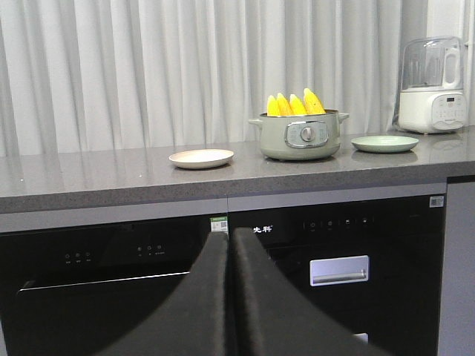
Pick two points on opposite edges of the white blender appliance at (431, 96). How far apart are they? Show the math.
Actual size ≈ 35.4 cm
Edge pixels: (431, 37), (431, 133)
Size in pixels = 133 - 37 = 96 px
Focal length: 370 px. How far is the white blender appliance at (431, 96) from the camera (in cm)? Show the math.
Depth = focal length * actual size / size in pixels = 370 * 35.4 / 96 = 136.4 cm
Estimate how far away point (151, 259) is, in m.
0.932
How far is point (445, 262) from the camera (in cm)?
101.4
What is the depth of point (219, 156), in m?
1.140
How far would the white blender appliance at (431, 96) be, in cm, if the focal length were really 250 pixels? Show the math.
Depth = focal length * actual size / size in pixels = 250 * 35.4 / 96 = 92.2 cm
